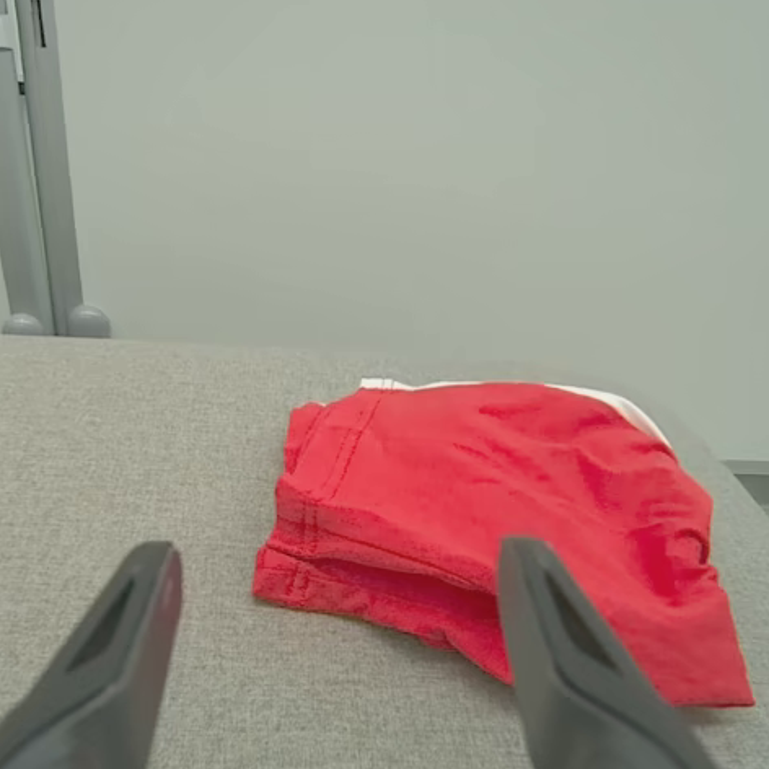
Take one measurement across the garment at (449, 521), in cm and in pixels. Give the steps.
Physical size ≈ 15.0 cm
Opposite edges: (276, 497), (708, 558)
Apparent size = √((708 - 276)² + (558 - 497)²) = 436 px
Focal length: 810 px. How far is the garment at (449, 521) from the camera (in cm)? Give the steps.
Depth = focal length · physical size / apparent size = 810 · 15.0 / 436 = 27.9 cm
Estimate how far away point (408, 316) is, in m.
0.80
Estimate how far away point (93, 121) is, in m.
0.67
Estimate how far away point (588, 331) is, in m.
0.82
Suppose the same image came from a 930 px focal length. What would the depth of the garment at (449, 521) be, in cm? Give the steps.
Depth = focal length · physical size / apparent size = 930 · 15.0 / 436 = 32.0 cm
